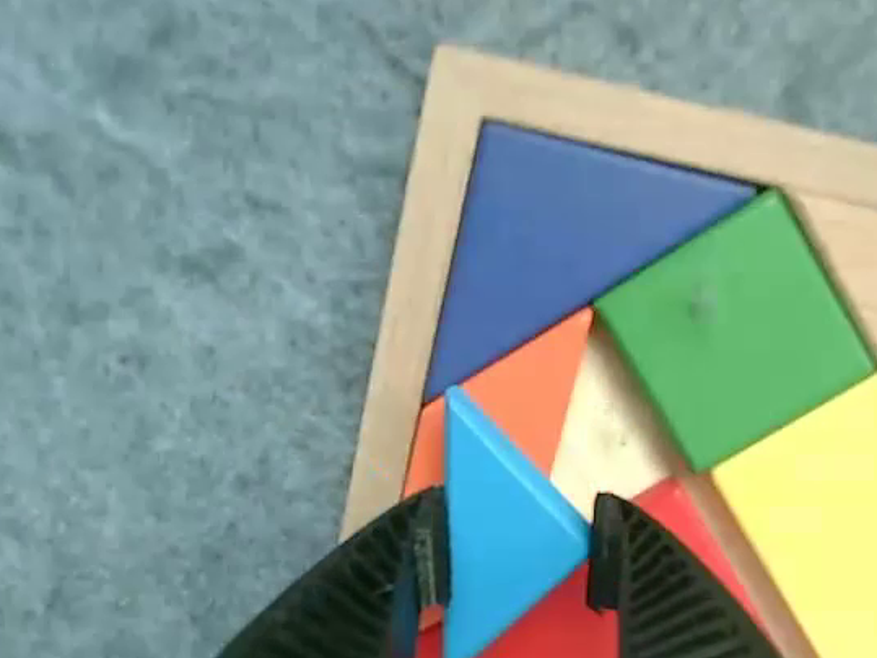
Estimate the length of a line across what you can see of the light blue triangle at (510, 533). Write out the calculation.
Real size ≈ 2.2 cm
Edge pixels: (450, 533), (587, 534)
Size in the image = √((587 − 450)² + (534 − 533)²) = 137 px
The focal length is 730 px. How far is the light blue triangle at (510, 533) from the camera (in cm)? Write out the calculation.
Distance = focal length × real size ÷ size in the image = 730 × 2.2 ÷ 137 = 11.7 cm
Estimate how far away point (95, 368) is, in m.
0.14
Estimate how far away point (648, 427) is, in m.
0.14
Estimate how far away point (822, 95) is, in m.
0.13
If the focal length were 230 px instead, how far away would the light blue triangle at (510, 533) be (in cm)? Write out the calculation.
Distance = focal length × real size ÷ size in the image = 230 × 2.2 ÷ 137 = 3.7 cm
